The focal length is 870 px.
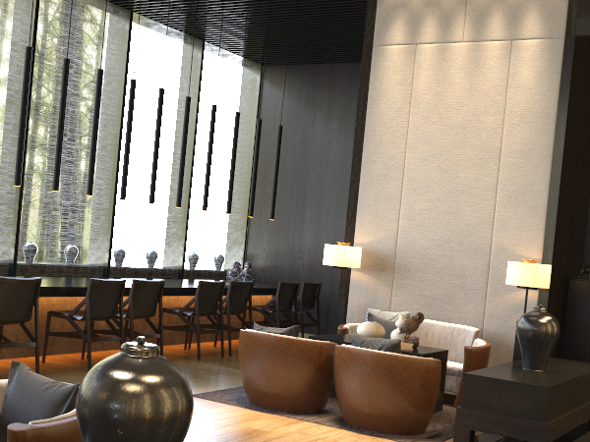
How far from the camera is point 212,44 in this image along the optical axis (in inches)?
478

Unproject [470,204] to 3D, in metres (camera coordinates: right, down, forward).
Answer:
(1.68, -0.15, 8.40)

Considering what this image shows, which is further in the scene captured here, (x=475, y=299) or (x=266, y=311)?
(x=266, y=311)

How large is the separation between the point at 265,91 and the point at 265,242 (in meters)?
2.28

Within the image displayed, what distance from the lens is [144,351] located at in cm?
225

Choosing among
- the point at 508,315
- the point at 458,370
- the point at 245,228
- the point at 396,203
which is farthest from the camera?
the point at 245,228

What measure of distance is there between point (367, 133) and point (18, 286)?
12.9 feet

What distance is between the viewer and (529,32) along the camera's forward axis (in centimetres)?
825

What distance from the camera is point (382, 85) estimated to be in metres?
8.96

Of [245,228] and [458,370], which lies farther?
[245,228]

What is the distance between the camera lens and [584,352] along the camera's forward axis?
8.26 m

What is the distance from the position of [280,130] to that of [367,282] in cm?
345

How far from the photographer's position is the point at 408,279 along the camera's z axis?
8.67 metres

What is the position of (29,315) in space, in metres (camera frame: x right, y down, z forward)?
(-2.18, 0.78, 7.06)

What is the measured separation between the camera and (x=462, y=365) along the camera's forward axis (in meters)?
7.79

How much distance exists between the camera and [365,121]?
29.7ft

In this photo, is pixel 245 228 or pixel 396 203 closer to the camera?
pixel 396 203

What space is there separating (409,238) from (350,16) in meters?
2.89

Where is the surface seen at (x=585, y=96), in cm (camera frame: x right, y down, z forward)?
(279, -119, 855)

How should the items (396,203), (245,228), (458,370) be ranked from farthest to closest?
(245,228), (396,203), (458,370)

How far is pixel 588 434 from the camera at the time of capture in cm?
691

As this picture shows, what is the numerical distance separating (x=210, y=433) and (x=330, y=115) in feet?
25.2

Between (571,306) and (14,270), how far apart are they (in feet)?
19.0
